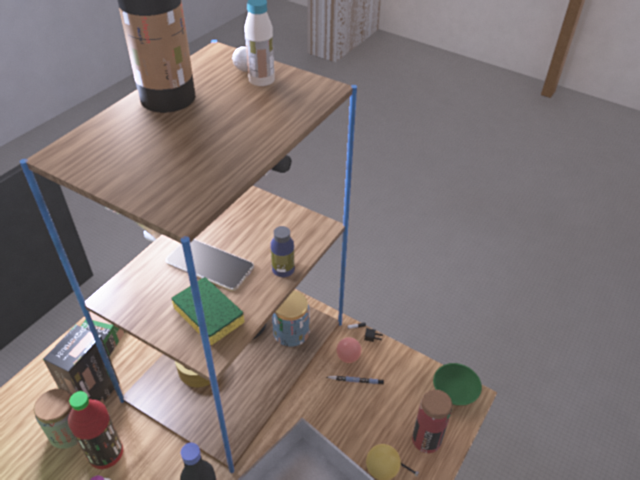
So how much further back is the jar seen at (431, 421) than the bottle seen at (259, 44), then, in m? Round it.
~0.2 m.

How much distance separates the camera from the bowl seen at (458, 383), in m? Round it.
~1.3 m.

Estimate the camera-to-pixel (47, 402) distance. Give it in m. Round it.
~1.2 m.

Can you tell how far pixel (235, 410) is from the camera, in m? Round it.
~1.3 m.

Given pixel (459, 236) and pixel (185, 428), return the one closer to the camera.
Pixel (185, 428).

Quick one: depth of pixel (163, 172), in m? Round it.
~0.8 m.

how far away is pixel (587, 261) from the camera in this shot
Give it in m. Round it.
~2.8 m.

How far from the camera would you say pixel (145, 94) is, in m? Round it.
~0.9 m.

